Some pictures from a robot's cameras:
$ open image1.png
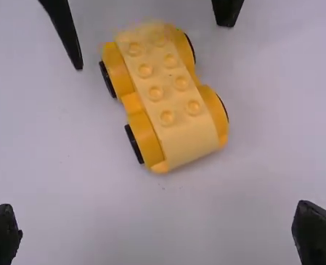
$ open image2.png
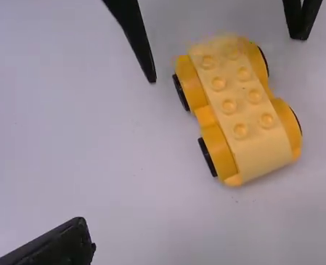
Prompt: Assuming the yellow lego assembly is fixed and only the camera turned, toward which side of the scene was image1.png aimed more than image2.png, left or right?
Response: right

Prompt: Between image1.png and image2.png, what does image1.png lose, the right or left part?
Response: left

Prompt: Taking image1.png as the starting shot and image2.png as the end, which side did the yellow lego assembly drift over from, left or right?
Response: left

